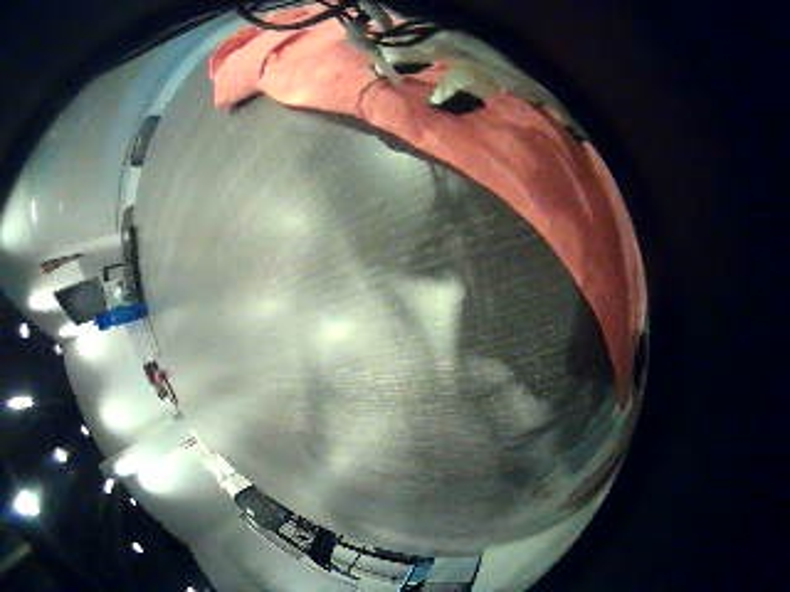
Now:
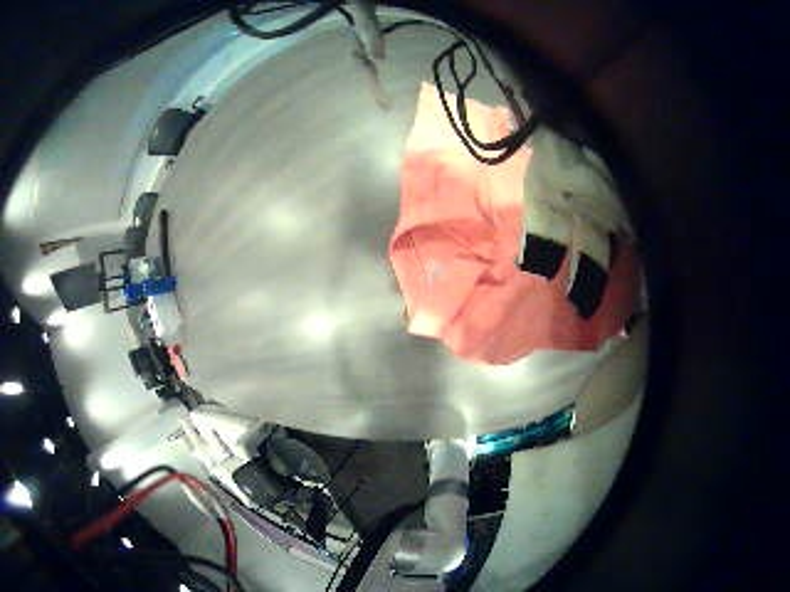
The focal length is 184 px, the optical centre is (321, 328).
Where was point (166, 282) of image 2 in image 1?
[138, 305]
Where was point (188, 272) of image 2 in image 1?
[149, 298]
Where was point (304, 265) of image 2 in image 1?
[212, 308]
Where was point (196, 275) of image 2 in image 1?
[152, 303]
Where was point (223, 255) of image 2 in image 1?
[159, 282]
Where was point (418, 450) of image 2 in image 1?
hidden
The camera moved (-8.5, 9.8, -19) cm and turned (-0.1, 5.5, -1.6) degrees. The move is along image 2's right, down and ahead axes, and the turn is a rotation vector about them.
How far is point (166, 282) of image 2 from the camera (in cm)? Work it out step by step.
In image 1: (138, 305)
Lens distortion: too large to triangulate
Estimated depth ≈ 62.3 cm
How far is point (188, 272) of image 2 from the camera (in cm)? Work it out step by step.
In image 1: (149, 298)
Lens distortion: too large to triangulate
Estimated depth ≈ 57.7 cm
